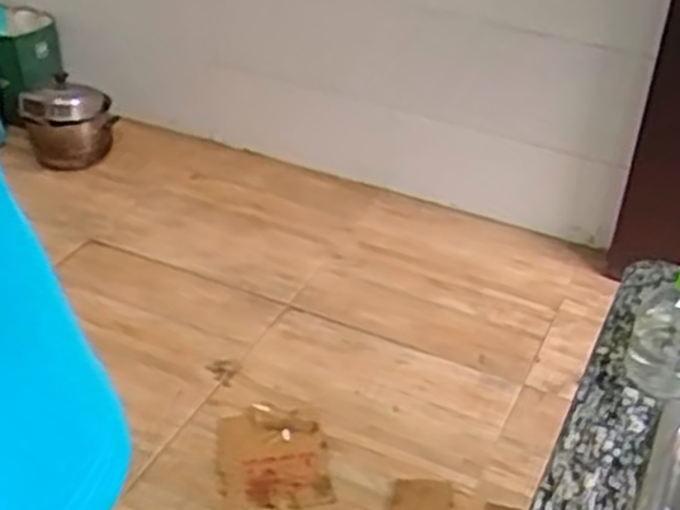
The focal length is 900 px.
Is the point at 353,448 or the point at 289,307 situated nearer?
the point at 353,448

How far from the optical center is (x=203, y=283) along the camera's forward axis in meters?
2.193

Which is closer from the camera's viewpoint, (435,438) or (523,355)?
(435,438)

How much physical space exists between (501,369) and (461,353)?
0.333 ft

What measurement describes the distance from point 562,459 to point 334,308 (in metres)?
1.350

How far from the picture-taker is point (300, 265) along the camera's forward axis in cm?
224.5

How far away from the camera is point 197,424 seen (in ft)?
6.014

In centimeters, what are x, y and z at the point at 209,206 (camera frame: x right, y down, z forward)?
(-34.6, -13.0, 239.8)

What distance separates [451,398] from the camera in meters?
1.878

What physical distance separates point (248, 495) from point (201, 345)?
1.539 feet

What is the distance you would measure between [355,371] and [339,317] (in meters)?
0.210

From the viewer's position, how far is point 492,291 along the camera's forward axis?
7.109 ft

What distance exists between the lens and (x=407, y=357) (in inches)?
77.95

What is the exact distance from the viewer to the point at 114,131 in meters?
2.611

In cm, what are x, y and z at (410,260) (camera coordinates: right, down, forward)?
(18.1, 1.5, 229.3)

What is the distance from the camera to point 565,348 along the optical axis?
2.012 m

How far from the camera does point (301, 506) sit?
1654 mm

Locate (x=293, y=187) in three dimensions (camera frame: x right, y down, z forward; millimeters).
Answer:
(-130, -191, 2522)

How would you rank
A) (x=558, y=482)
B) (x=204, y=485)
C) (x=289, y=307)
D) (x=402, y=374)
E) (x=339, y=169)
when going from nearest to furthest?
1. (x=558, y=482)
2. (x=204, y=485)
3. (x=402, y=374)
4. (x=289, y=307)
5. (x=339, y=169)

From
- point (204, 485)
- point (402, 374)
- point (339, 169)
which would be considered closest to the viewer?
point (204, 485)

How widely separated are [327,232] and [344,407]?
65.0 centimetres

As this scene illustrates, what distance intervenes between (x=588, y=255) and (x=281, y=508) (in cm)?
102.2

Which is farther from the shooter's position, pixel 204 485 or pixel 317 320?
pixel 317 320
